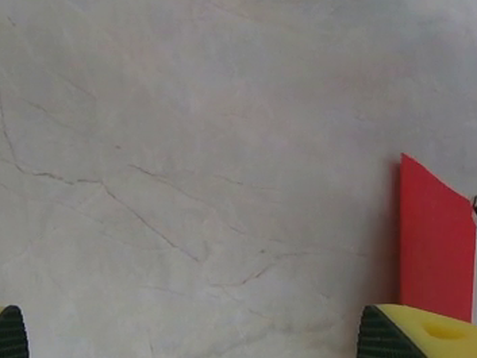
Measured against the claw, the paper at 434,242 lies right.
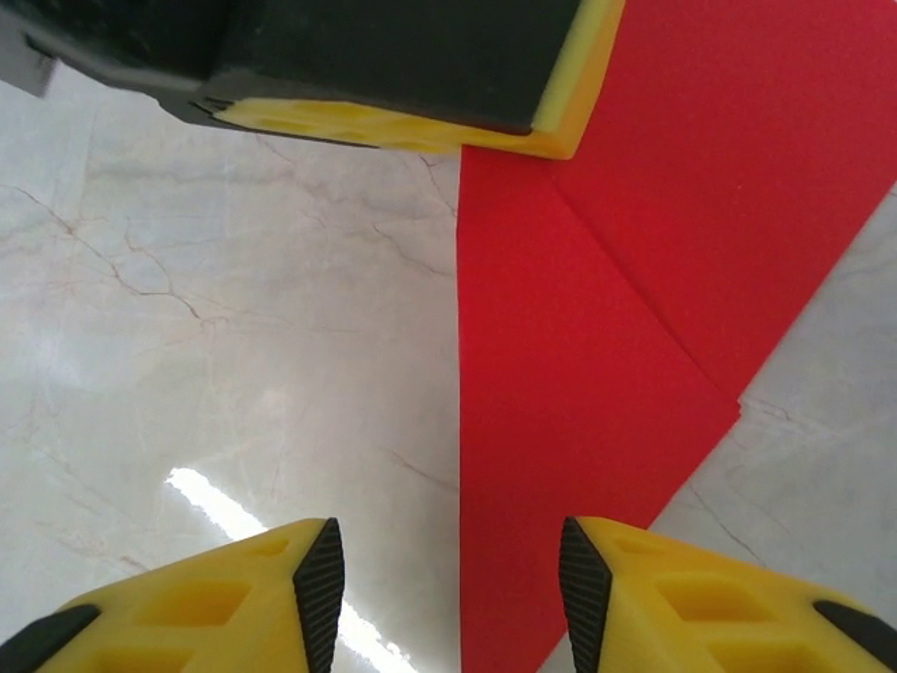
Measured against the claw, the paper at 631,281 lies right.
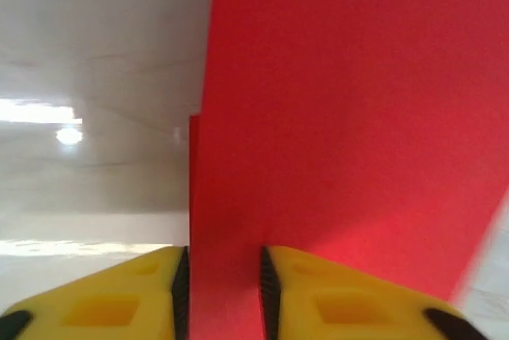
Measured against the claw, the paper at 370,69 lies right.
